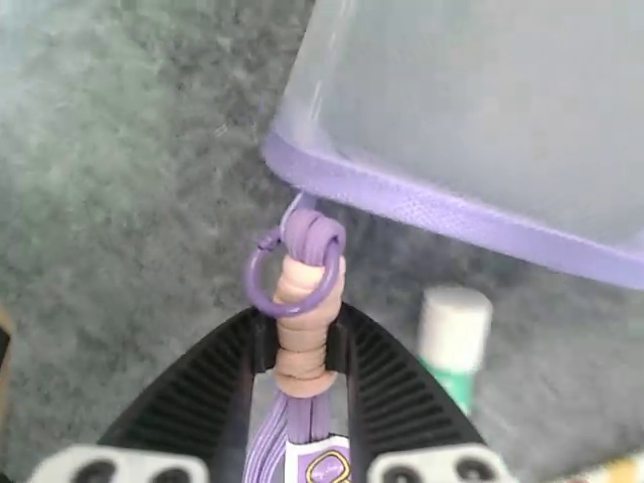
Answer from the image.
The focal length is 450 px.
Euclidean the surface at (576,170)–the green-and-white tube at (453,342) - 63mm
3D distance between the surface at (275,462) and the surface at (443,134) - 107mm
nearer to lens (the surface at (181,292) / the surface at (564,15)) - the surface at (564,15)
measured depth of the green-and-white tube at (453,342) - 137mm
measured distance the surface at (564,15) to the surface at (287,119) - 78mm
the surface at (197,133) → the surface at (181,292) length - 52mm
the surface at (275,462) depth value - 133mm
lens-to-surface at (443,134) distance - 131mm
